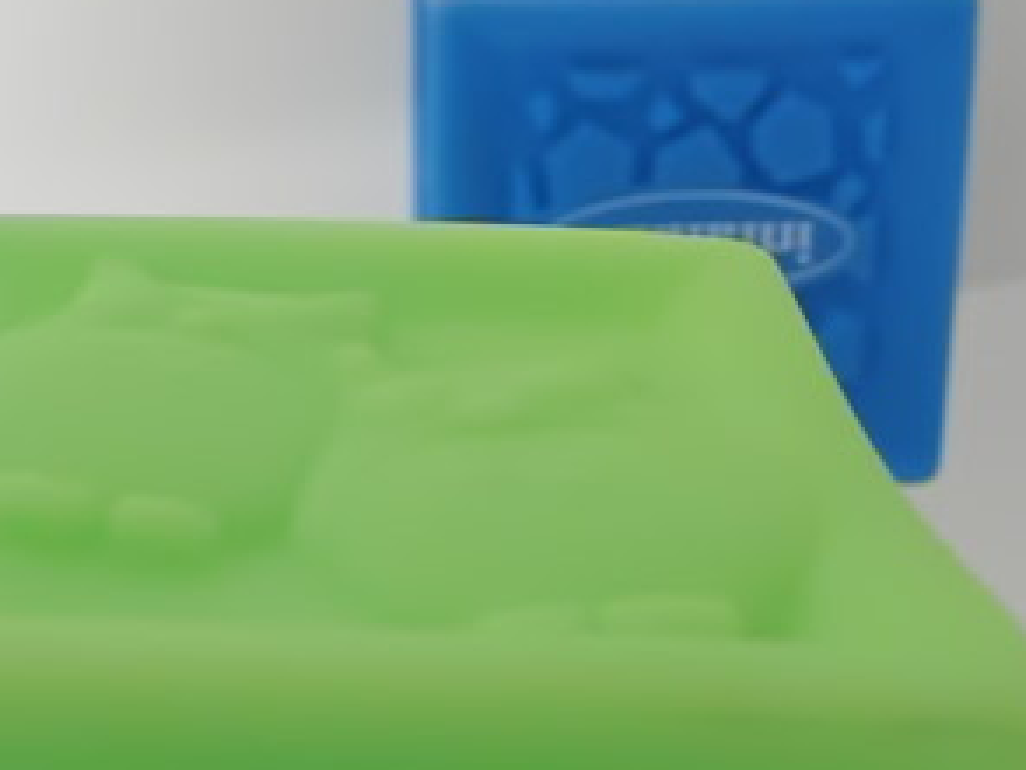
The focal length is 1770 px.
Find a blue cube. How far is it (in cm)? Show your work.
Location: (702, 82)
Endpoints: (420, 168), (961, 208)
Span in pixels = √((961 − 420)² + (208 − 168)²) = 542 px
Real span ≈ 5.4 cm
Distance = focal length × real span / span in pixels = 1770 × 5.4 / 542 = 17.6 cm
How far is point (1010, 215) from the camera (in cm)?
22.9
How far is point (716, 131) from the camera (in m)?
0.176
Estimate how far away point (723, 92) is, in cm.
17.5
